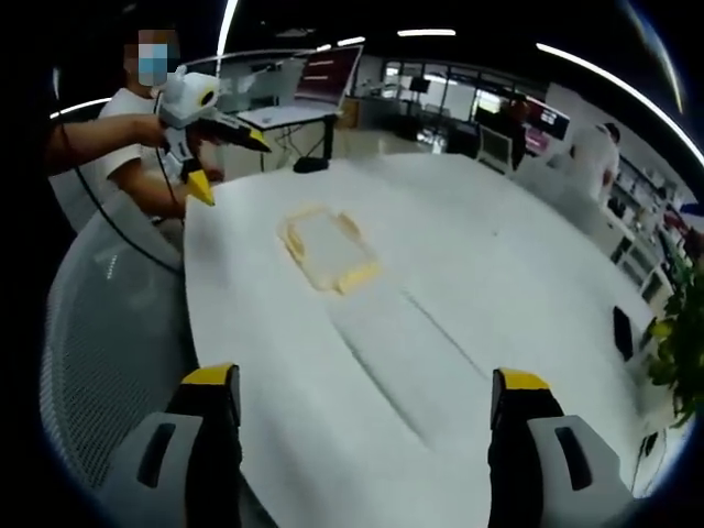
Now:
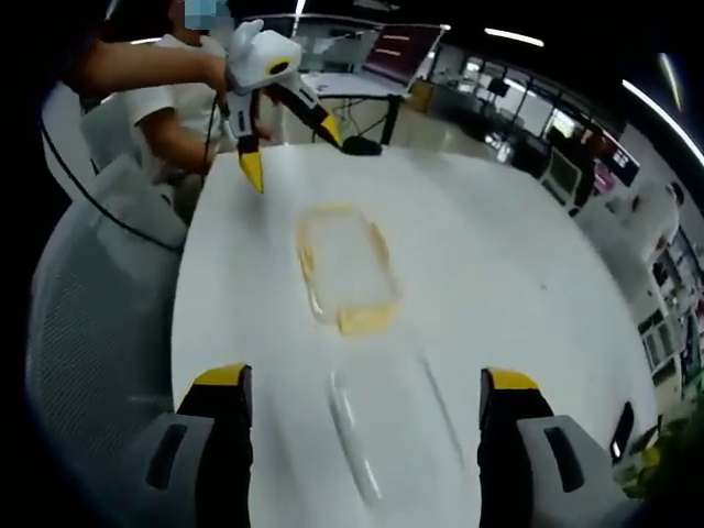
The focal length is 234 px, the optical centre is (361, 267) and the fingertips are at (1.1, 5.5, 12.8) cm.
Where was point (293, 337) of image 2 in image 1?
[301, 305]
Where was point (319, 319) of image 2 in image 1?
[318, 288]
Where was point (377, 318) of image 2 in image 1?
[363, 275]
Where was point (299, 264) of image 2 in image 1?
[289, 254]
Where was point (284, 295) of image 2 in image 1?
[284, 278]
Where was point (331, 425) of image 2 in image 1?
[352, 358]
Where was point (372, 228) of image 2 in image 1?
[340, 217]
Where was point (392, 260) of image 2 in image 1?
[363, 234]
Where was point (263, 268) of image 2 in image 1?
[260, 265]
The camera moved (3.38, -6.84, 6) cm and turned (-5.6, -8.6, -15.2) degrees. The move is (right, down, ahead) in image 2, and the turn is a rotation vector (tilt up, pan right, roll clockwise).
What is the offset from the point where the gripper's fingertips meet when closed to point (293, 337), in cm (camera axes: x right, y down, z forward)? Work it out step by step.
Same point in image 1: (301, 305)
Lens distortion: small
Without the rotation = (301, 305) rotated by (5.6, 8.6, 15.2) degrees = (333, 269)
Disparity in y = 269 - 337 = -68 px
Pixels from centre = 269 - 267 = 2 px
Depth = (focal length * move down - pixels from centre * move ahead) / disparity = (234 * (-6.84) - 2 * 6) / (-68) = (-1600.56 - 12) / (-68) = -1612.56 / (-68) = 23.7 cm
Right of the camera: about -7.4 cm
Down from the camera: about 7.5 cm
Offset = (right, down, depth) - fingertips = (-7.4, 7.5, 23.7) - (1.1, 5.5, 12.8) = (-8.5, 2.0, 10.9) cm
Would closing now pinch that exact spot? no
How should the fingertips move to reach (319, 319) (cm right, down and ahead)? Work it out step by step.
Same point in image 1: (318, 288)
Lens distortion: small
Without the rotation = (318, 288) rotated by (5.6, 8.6, 15.2) degrees = (352, 258)
Disparity in y = 258 - 319 = -61 px
Pixels from centre = 258 - 267 = -9 px
Depth = (focal length * move down - pixels from centre * move ahead) / disparity = (234 * (-6.84) - (-9) * 6) / (-61) = (-1600.56 - (-54)) / (-61) = -1546.56 / (-61) = 25.4 cm
Right of the camera: about -4.7 cm
Down from the camera: about 5.8 cm
Offset = (right, down, depth) - fingertips = (-4.7, 5.8, 25.4) - (1.1, 5.5, 12.8) = (-5.8, 0.3, 12.6) cm
Would closing now pinch that exact spot? no
